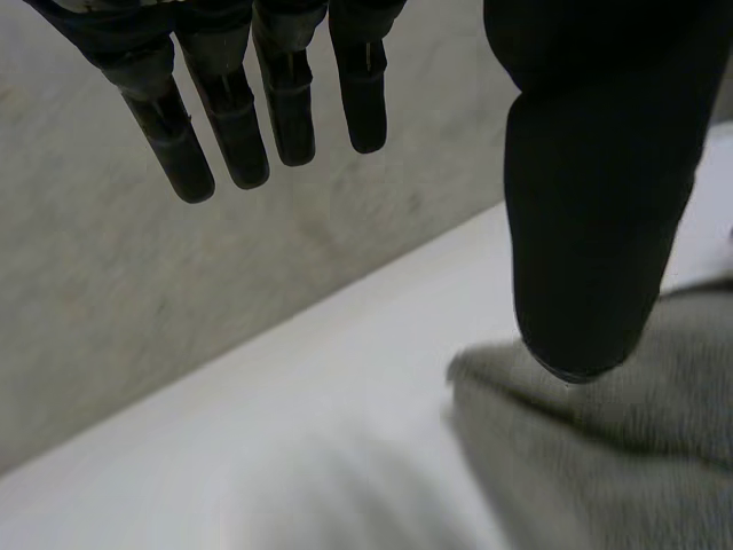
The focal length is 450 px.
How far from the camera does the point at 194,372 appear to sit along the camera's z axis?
1.995 ft

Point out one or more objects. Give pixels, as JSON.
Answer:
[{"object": "towel", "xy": [608, 457]}]

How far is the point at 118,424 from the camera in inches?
21.26

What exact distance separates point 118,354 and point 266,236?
9.92 inches

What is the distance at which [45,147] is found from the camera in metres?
0.539

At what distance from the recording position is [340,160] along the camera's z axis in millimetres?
699

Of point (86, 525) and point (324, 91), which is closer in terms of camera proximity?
point (86, 525)

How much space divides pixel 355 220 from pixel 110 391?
1.378 ft

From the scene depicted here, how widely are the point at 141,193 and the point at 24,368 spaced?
25.8 cm

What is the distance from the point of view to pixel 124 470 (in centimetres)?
41.5

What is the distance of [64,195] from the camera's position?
55.1 cm

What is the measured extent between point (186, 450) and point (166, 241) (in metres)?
0.307

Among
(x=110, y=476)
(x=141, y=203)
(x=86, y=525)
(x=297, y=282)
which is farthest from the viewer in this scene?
(x=297, y=282)

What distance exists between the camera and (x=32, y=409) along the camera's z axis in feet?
1.813

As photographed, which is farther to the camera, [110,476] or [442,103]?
[442,103]

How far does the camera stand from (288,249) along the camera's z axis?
673 mm

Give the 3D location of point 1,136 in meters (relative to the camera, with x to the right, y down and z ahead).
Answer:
(-0.429, -0.166, 0.522)

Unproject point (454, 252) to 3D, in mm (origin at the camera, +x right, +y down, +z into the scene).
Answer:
(126, -38, 657)
